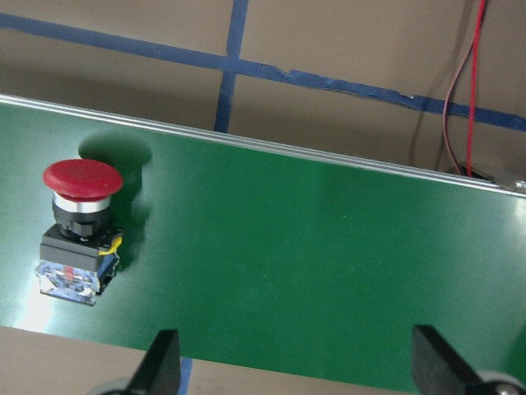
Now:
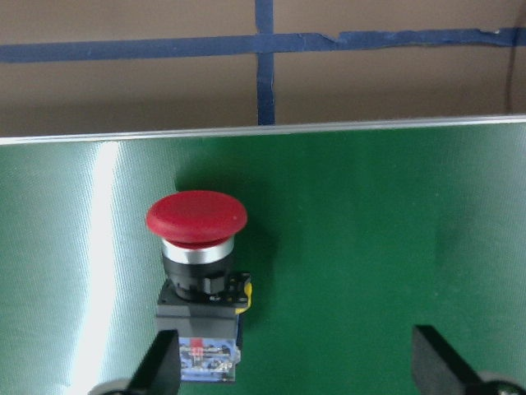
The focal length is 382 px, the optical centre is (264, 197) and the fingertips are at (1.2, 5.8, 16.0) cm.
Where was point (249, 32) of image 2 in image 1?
[220, 53]
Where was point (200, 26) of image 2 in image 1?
[182, 40]
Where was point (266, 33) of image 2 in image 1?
[233, 57]
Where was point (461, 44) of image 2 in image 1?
[382, 100]
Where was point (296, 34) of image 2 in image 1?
[256, 63]
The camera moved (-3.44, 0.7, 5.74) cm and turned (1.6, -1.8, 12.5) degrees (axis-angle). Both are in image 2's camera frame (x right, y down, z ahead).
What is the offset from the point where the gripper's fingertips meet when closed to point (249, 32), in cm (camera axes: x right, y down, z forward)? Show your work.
Same point in image 1: (220, 53)
Lens distortion: small
Corrected for the turn = (220, 53) rotated by (-1.6, 1.8, -12.5) degrees = (204, 77)
Disparity in x = 204 - 249 = -45 px
Pixels from centre = 204 - 264 = -60 px
Depth = (focal length * move right - pixels from centre * move ahead) / disparity = (382 * (-3.44) - (-60) * 5.74) / (-45) = (-1314.08 - (-344.4)) / (-45) = -969.68 / (-45) = 21.5 cm
Right of the camera = (x - centre x) * depth / focal length = (249 - 264) * 21.5 / 382 = -0.8 cm
Down from the camera = (y - centre y) * depth / focal length = (32 - 197) * 21.5 / 382 = -9.3 cm
Offset = (right, down, depth) - fingertips = (-0.8, -9.3, 21.5) - (1.2, 5.8, 16.0) = (-2.0, -15.1, 5.5) cm
Would closing now pinch that exact spot? no
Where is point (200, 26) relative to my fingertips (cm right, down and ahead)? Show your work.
Same point in image 1: (182, 40)
Lens distortion: small
Corrected for the turn = (182, 40) rotated by (-1.6, 1.8, -12.5) degrees = (165, 73)
Disparity in y = 73 - 26 = 47 px
Pixels from centre = 73 - 197 = -124 px
Depth = (focal length * move down - pixels from centre * move ahead) / disparity = (382 * 0.7 - (-124) * 5.74) / 47 = (267.4 - (-711.76)) / 47 = 979.16 / 47 = 20.8 cm
Right of the camera = (x - centre x) * depth / focal length = (200 - 264) * 20.8 / 382 = -3.5 cm
Down from the camera = (y - centre y) * depth / focal length = (26 - 197) * 20.8 / 382 = -9.3 cm
Offset = (right, down, depth) - fingertips = (-3.5, -9.3, 20.8) - (1.2, 5.8, 16.0) = (-4.7, -15.1, 4.8) cm
Would closing now pinch that exact spot? no
